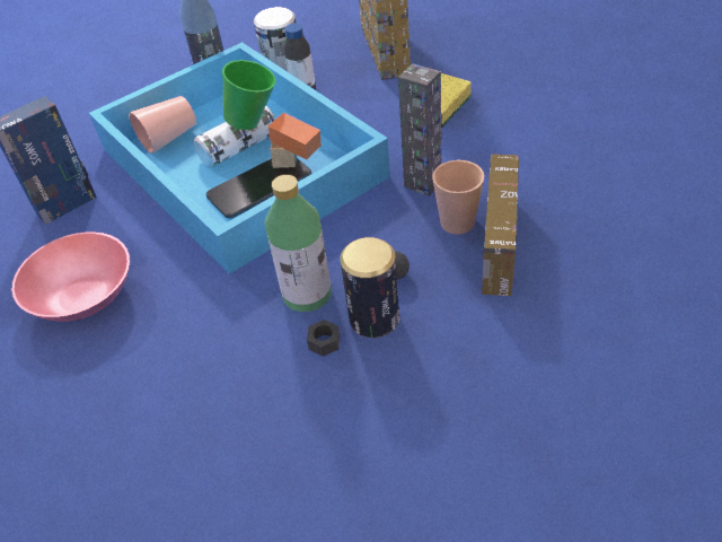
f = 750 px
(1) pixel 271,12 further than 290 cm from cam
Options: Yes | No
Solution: No
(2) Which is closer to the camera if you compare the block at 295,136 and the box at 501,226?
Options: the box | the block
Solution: the box
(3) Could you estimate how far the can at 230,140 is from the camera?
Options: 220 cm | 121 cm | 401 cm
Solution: 121 cm
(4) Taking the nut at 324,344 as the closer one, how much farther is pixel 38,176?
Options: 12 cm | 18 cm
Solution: 18 cm
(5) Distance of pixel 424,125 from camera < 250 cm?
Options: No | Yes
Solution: Yes
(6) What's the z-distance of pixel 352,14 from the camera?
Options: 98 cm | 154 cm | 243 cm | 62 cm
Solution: 154 cm
